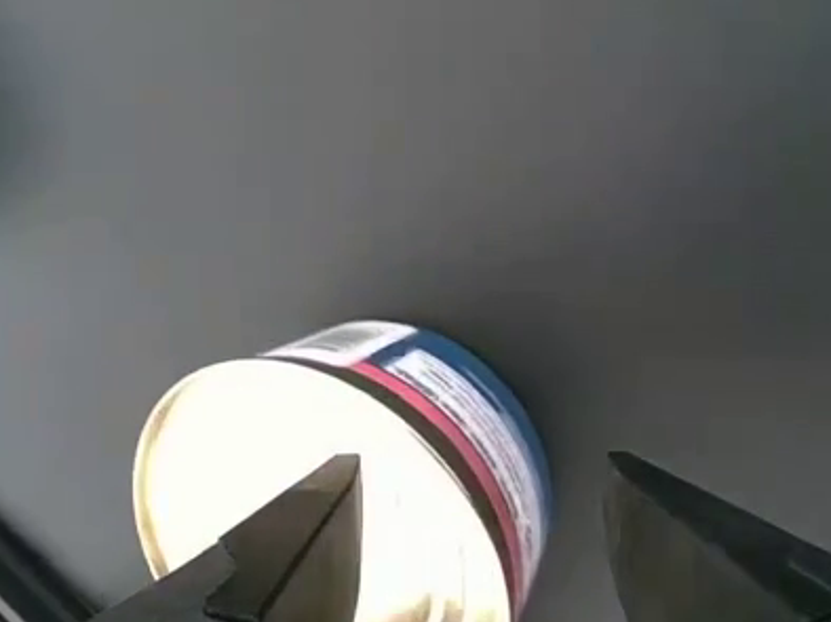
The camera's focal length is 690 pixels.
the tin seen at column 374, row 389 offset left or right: 1.6 centimeters to the left
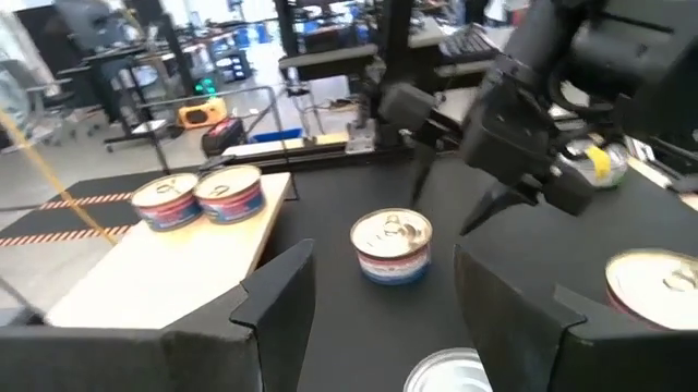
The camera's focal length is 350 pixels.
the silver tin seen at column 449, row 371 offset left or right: 6.0 centimeters to the right
